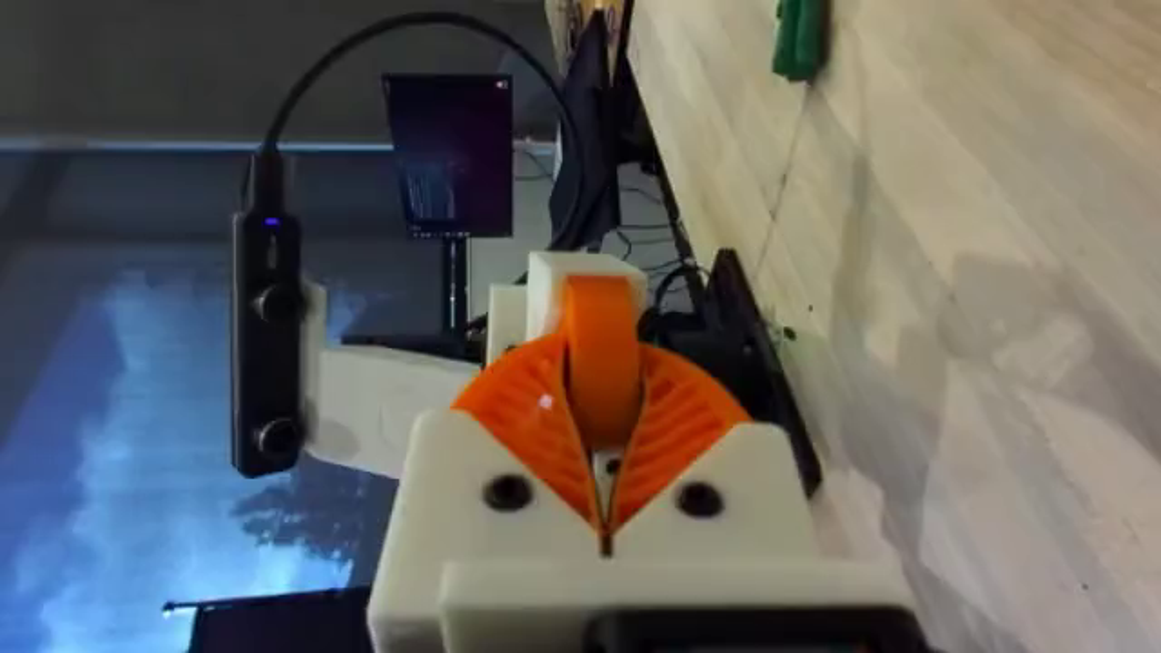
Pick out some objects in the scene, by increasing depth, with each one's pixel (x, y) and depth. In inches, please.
- green plastic object: [802, 29]; 14.6 in
- black computer monitor: [586, 89]; 34.9 in
- black computer monitor: [450, 133]; 77.4 in

